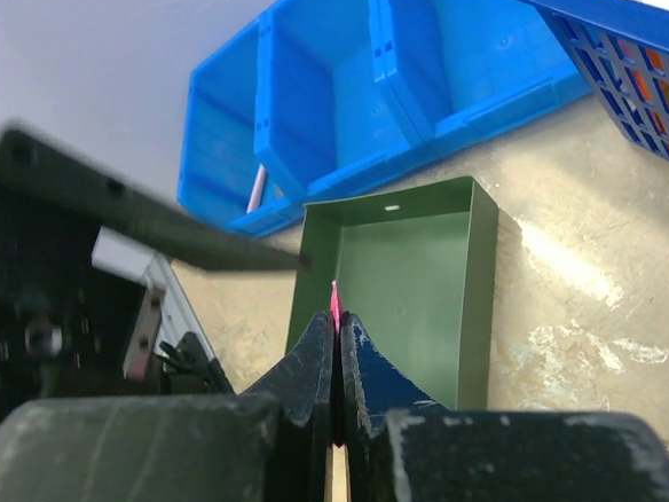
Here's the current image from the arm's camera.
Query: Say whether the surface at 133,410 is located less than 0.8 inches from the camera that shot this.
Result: No
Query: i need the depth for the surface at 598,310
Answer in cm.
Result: Its depth is about 33 centimetres.
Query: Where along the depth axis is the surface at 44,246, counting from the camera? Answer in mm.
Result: The camera is 176 millimetres from the surface at 44,246.
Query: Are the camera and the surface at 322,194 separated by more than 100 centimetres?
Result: No
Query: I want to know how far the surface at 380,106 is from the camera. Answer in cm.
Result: Looks like 53 centimetres.
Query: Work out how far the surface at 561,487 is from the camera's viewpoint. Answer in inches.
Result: 1 inch or so.
